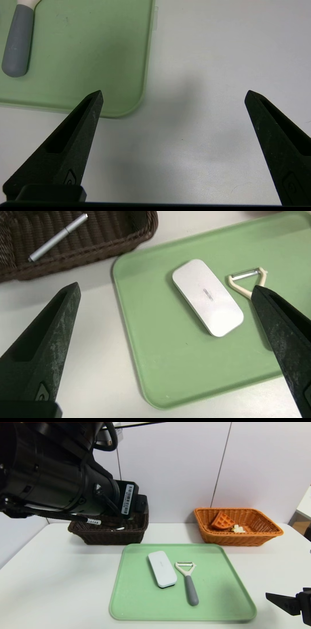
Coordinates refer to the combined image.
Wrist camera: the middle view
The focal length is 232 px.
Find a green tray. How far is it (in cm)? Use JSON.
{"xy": [169, 368], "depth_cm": 37.1}
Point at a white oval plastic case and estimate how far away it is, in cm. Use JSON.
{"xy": [208, 297], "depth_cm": 36.7}
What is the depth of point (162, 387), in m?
0.363
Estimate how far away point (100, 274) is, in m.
0.425
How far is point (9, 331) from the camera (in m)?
0.405
